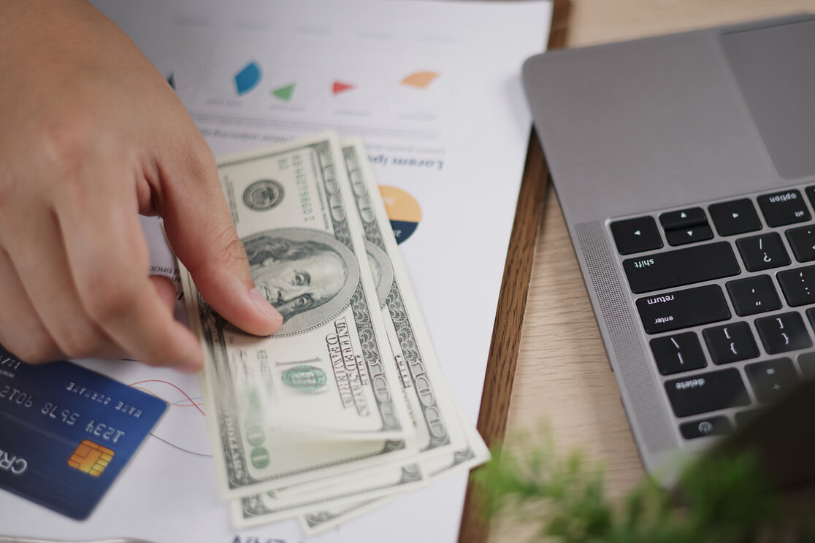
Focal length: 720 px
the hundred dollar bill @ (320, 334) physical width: 7.4 centimetres
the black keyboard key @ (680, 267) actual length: 4.5 centimetres
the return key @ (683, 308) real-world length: 3.4 centimetres
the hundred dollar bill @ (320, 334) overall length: 13.7 centimetres
